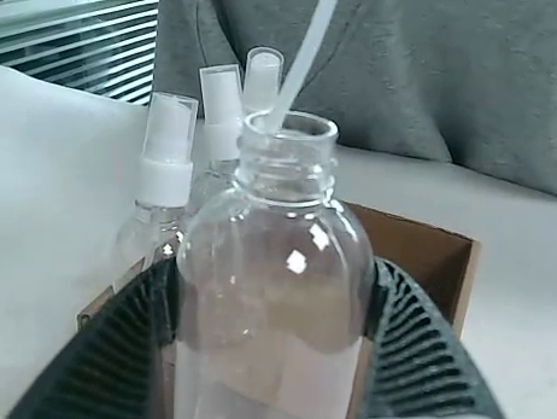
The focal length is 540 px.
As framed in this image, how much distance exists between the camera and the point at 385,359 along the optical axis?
9.9cm

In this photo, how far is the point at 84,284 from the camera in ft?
1.14

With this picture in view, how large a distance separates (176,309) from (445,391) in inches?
2.49

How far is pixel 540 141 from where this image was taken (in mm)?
428

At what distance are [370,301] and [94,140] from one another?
17.57 inches

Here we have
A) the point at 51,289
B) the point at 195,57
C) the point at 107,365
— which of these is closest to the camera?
the point at 107,365

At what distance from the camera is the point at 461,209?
457 millimetres

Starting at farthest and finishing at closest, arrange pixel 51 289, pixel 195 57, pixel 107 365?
1. pixel 195 57
2. pixel 51 289
3. pixel 107 365

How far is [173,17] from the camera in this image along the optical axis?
484 millimetres

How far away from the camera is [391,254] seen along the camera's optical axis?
33.7 cm

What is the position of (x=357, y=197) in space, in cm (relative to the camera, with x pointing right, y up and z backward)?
(6.7, 1.0, -46.1)

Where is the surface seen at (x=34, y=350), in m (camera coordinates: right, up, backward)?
(-0.132, -0.076, -0.297)

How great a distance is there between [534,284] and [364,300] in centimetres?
30.2

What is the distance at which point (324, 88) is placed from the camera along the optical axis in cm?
48.3

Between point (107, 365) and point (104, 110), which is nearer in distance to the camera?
point (107, 365)

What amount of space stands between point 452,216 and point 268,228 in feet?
1.19

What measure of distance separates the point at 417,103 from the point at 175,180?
11.48 inches

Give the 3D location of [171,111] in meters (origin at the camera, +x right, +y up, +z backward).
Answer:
(-0.043, 0.039, -0.216)

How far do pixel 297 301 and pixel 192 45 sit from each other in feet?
1.41

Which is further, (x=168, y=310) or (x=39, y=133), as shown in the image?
(x=39, y=133)

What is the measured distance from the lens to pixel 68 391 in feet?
0.29

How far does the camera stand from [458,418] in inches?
3.18

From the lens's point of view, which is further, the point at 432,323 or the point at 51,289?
the point at 51,289
